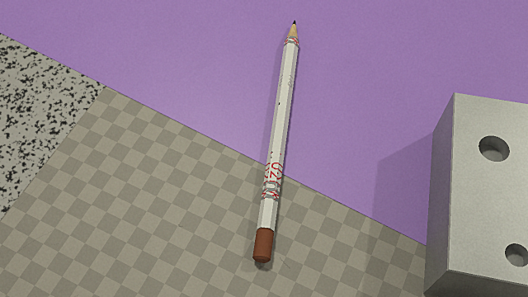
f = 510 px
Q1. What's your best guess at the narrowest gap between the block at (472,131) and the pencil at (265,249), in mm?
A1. 66mm

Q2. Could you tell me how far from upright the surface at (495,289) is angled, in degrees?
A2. 0°

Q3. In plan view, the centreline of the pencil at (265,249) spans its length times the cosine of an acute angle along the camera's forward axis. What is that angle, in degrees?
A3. 9°

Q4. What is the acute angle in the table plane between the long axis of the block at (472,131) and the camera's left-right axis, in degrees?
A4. 78°

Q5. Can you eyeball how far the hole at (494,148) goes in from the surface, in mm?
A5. 7mm

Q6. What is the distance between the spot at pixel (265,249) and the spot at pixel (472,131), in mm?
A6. 100mm

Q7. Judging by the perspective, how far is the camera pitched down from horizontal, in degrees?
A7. 60°

